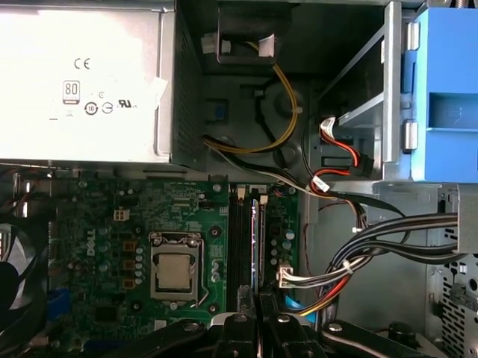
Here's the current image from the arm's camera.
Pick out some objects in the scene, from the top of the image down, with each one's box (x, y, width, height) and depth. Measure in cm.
yellow cable: [204, 43, 94, 111]; 22.7 cm
black cable bundle: [254, 81, 33, 88]; 29.4 cm
red cable: [320, 130, 39, 37]; 21.4 cm
red cable: [314, 169, 36, 8]; 22.4 cm
green motherboard: [49, 179, 250, 173]; 28.0 cm
black cable bundle: [294, 213, 171, 111]; 23.6 cm
black cooling fan: [0, 218, 48, 139]; 22.0 cm
silver CPU processor: [149, 232, 56, 70]; 28.1 cm
red cable: [321, 275, 29, 26]; 23.4 cm

